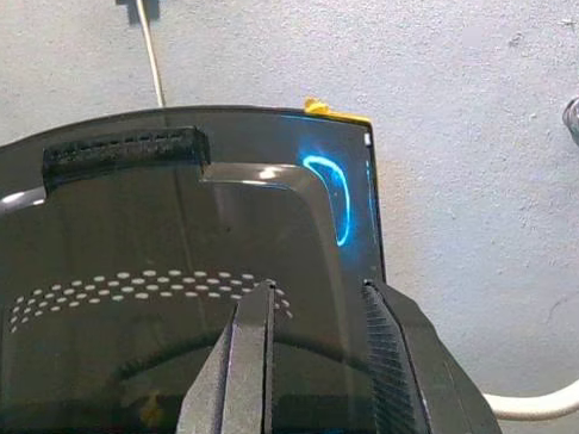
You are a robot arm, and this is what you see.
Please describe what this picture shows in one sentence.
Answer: A gripper with two dark fingers reaches towards a shiny black object with rows of small pale spots and a blue glow, set against a textured grey wall.
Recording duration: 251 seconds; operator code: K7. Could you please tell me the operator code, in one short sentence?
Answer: The operator code is K7.
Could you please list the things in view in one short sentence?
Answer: There are two dark gripper fingers, a glossy black panel, a rough pale wall, pale cables or hoses and a small yellow item.
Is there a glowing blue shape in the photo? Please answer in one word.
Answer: Yes
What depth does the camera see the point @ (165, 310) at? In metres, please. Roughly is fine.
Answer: 0.42
